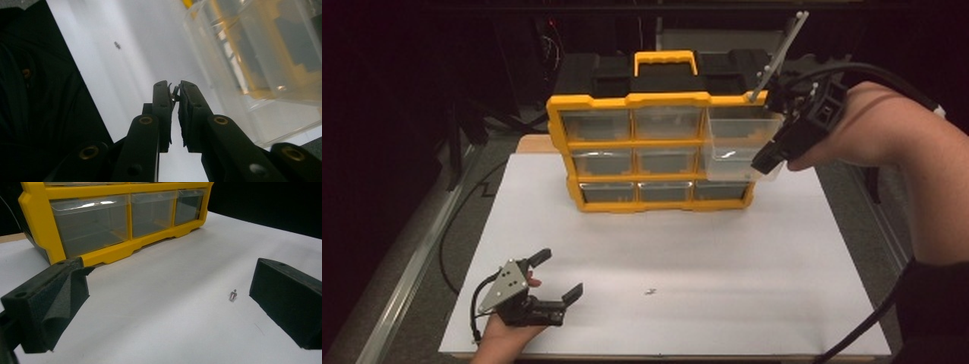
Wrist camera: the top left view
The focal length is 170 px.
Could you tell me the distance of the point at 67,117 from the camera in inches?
18.19

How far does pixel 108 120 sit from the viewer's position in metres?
0.414

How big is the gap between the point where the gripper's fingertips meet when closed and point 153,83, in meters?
0.300

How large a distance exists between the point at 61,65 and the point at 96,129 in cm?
20.4

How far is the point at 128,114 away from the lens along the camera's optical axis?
1.356 ft

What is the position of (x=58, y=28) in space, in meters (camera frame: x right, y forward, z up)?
(-0.281, 0.449, 0.174)

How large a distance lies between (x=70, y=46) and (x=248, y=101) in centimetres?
46.5

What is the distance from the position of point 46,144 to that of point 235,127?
0.527 metres

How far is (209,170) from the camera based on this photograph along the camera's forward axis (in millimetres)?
70

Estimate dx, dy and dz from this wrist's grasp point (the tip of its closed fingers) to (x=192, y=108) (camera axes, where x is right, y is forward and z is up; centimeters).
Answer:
(0.7, -3.1, 0.0)

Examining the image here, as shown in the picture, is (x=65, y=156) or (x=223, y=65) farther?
(x=65, y=156)

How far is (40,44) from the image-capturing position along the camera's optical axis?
0.449m

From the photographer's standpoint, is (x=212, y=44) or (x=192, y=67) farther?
(x=192, y=67)

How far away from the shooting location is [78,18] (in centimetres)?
40.4

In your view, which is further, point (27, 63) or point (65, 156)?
point (65, 156)

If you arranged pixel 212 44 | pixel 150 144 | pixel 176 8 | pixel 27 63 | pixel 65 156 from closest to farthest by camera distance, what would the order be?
1. pixel 150 144
2. pixel 212 44
3. pixel 176 8
4. pixel 27 63
5. pixel 65 156

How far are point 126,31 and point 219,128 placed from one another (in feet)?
1.278

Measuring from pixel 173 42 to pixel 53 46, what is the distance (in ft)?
1.093

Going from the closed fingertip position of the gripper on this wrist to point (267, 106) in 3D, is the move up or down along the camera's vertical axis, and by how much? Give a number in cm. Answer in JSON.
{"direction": "down", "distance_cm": 2.9}

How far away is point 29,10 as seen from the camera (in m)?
0.453

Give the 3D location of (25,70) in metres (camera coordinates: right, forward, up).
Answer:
(-0.350, 0.424, 0.056)

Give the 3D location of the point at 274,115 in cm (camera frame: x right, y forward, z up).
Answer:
(28.9, 41.4, -6.1)

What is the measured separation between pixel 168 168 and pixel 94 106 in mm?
266

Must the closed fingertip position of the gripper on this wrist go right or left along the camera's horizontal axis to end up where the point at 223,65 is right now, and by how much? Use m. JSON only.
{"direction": "right", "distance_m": 0.135}

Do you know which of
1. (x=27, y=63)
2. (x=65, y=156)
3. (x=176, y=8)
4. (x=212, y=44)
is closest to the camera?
(x=212, y=44)

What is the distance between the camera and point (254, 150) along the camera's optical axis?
57 millimetres

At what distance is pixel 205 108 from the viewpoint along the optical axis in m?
0.081
